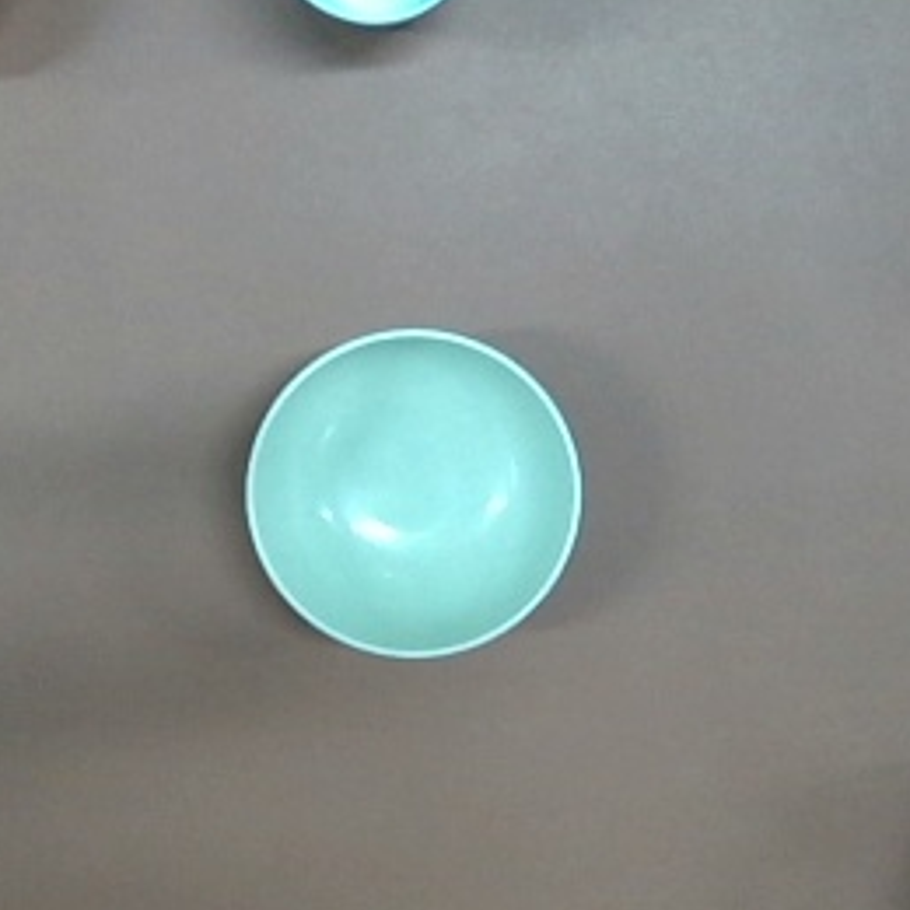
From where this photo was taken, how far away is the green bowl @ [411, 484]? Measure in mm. 588 mm.
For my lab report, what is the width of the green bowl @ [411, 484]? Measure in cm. 13.8 cm.
